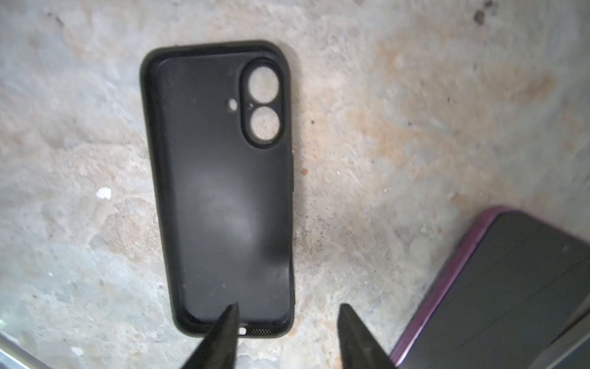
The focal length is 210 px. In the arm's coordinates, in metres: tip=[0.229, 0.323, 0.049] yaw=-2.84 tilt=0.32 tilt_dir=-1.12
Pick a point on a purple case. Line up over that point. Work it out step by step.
Purple case: at (511, 287)
Going straight down, the gripper lands at: (284, 279)
Offset right in the image ~ 0.127 m
Offset up in the image ~ 0.001 m
Image right, in the arm's axes = (cos(yaw), sin(yaw)) = (cos(-2.84), sin(-2.84)) = (-0.955, -0.297)
Image up, in the arm's axes = (-sin(yaw), cos(yaw)) = (0.297, -0.955)
Move = offset right * image right + offset up * image up = 0.127 * (-0.955, -0.297) + 0.001 * (0.297, -0.955) = (-0.121, -0.039) m
Target = tip + move = (0.229, 0.323) + (-0.121, -0.039) = (0.108, 0.284) m
Length of the move = sqrt((-0.121)**2 + (-0.039)**2) = 0.127 m
Lined up before the move (within 0.02 m)? 0.127 >= 0.02, so no
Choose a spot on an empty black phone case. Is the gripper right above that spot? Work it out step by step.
Empty black phone case: at (220, 197)
Going straight down, the gripper lands at: (284, 279)
Offset right in the image ~ -0.037 m
Offset up in the image ~ 0.047 m
Image right, in the arm's axes = (cos(yaw), sin(yaw)) = (cos(-2.84), sin(-2.84)) = (-0.955, -0.297)
Image up, in the arm's axes = (-sin(yaw), cos(yaw)) = (0.297, -0.955)
Move = offset right * image right + offset up * image up = -0.037 * (-0.955, -0.297) + 0.047 * (0.297, -0.955) = (0.049, -0.034) m
Target = tip + move = (0.229, 0.323) + (0.049, -0.034) = (0.278, 0.289) m
Length of the move = sqrt(0.049**2 + (-0.034)**2) = 0.060 m
Lined up (within 0.02 m)? 0.060 >= 0.02, so no
